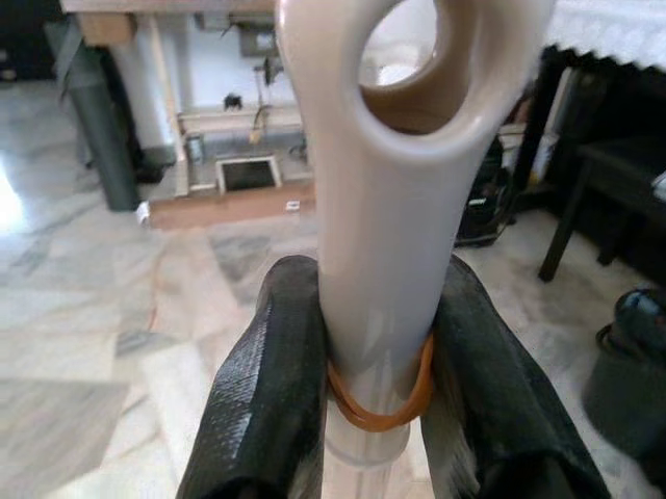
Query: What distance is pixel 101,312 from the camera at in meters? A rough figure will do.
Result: 1.13m
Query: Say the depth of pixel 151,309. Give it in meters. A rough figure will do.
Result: 1.15m
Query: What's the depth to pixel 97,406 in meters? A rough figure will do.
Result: 0.91m
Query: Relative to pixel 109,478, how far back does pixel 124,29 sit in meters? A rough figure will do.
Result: 0.39m
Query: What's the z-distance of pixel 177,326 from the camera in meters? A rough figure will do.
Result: 1.10m
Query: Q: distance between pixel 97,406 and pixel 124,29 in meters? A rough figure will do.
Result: 1.01m
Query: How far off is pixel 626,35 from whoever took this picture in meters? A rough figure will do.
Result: 1.00m
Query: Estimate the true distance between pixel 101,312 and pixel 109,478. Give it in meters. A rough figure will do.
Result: 0.46m
